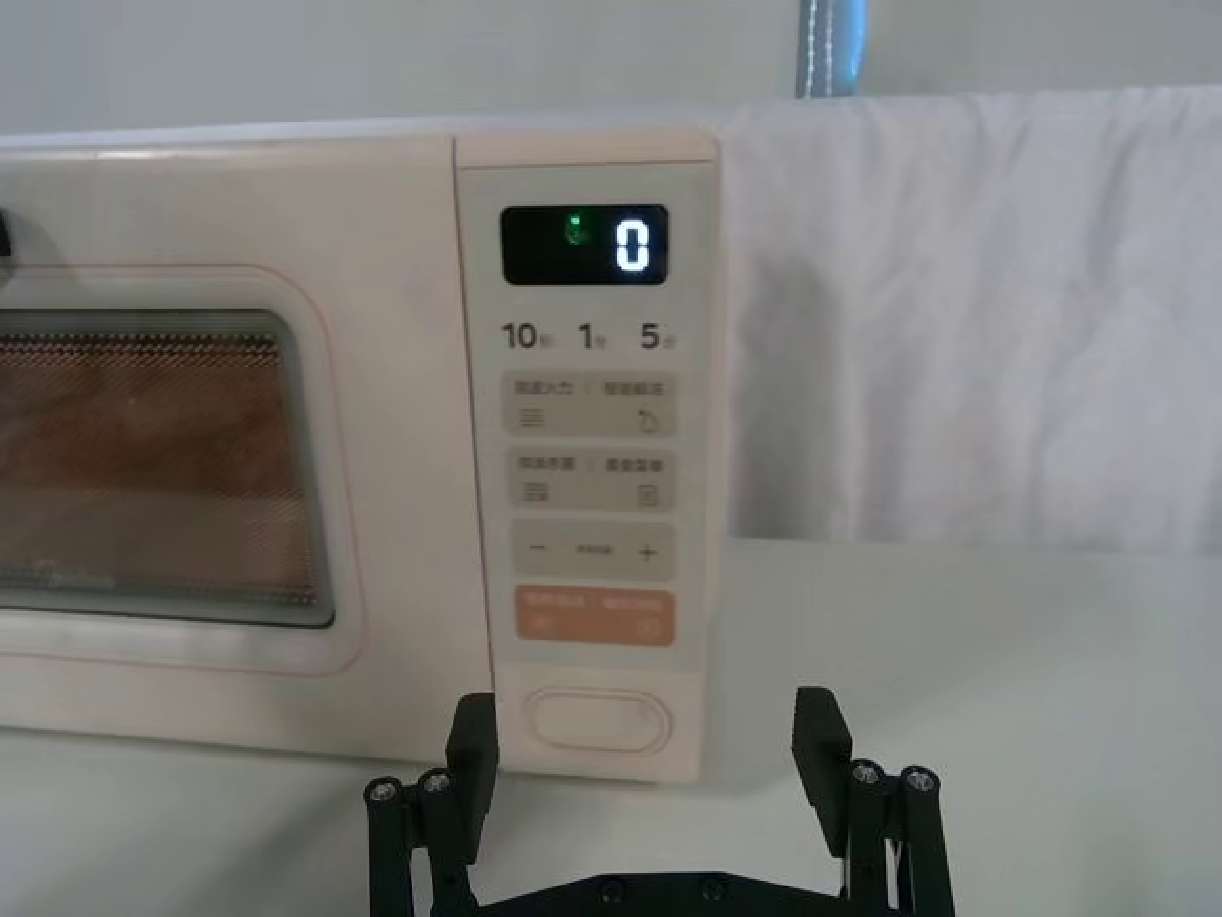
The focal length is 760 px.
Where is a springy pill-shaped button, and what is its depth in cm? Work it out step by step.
Pixel: (598, 719)
Opposite edges: (527, 719), (671, 719)
Size in the image = 671 − 527 = 144 px
True size ≈ 5.7 cm
Depth = focal length × true size / size in the image = 760 × 5.7 / 144 = 30.1 cm
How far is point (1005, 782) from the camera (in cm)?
31.8
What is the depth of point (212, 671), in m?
0.313
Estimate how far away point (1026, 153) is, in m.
0.534
